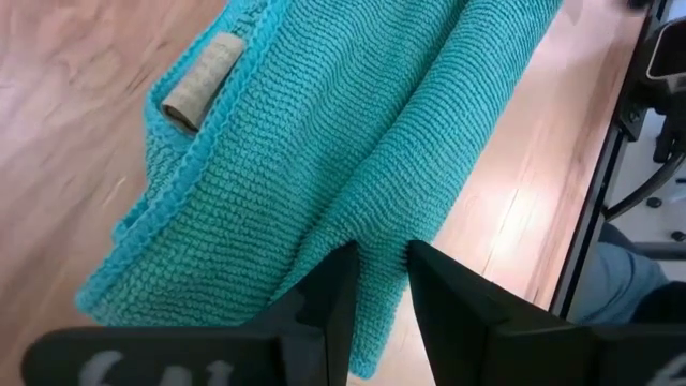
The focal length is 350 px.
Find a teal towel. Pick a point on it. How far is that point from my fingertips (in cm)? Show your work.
Where the fingertips would meet: pixel (378, 257), depth ≈ 11.0 cm
Teal towel: pixel (377, 232), depth ≈ 10.7 cm
Forward = object depth - fingertip depth = 10.7 - 11.0 = -0.3 cm
Right of the fingertips ≈ 0.0 cm
Down from the fingertips ≈ -0.8 cm
Straight-line distance = √(forward² + right² + down²) = √((-0.3)² + 0.0² + (-0.8)²) = 0.9 cm
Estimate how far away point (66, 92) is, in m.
0.10
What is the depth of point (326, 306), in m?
0.07
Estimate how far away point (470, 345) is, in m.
0.06
